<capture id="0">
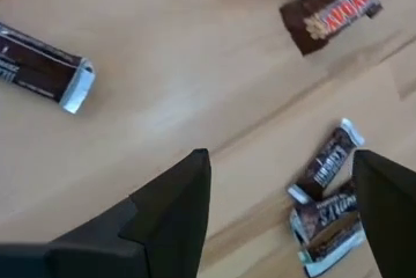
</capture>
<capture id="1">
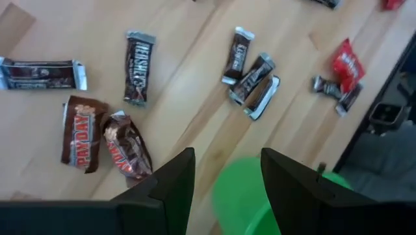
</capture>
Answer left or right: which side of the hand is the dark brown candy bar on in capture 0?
right
